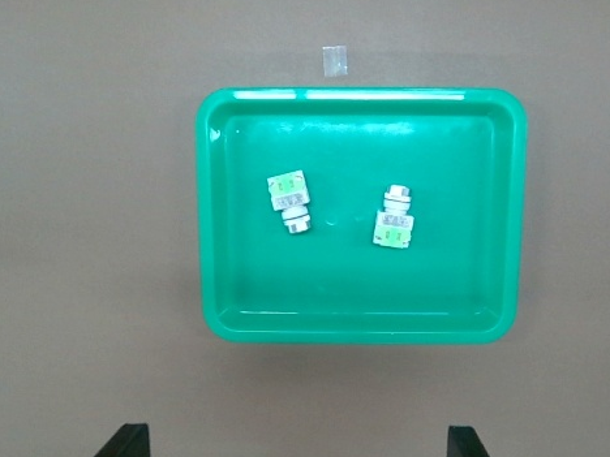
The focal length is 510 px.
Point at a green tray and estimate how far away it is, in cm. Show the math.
Pixel: (321, 285)
Endpoints: (200, 216), (522, 216)
Span in the image = 522 − 200 = 322 px
True span ≈ 32.8 cm
Distance = focal length × true span ÷ span in the image = 510 × 32.8 ÷ 322 = 52.0 cm
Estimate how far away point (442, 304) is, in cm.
56.2
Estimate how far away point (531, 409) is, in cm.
58.7
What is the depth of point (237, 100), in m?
0.502
